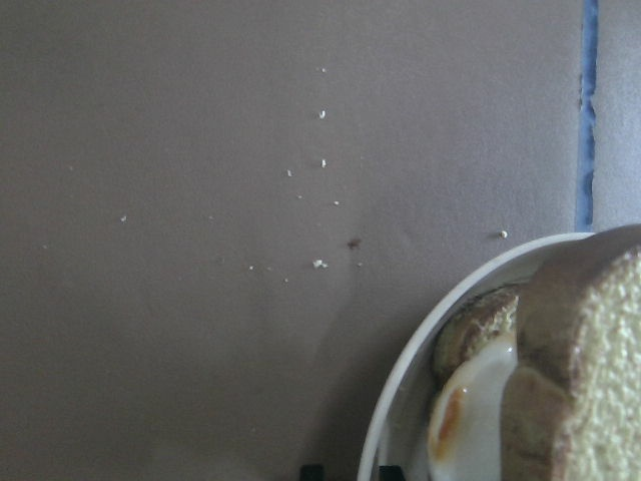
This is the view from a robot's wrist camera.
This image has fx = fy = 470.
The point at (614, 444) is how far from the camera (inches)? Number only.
4.6
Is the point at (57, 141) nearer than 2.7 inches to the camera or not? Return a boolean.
false
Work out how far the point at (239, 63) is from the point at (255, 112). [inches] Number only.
0.7
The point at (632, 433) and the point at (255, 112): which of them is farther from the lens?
point at (255, 112)
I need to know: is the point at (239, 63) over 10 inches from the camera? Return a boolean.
false
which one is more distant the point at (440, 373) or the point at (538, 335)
point at (440, 373)
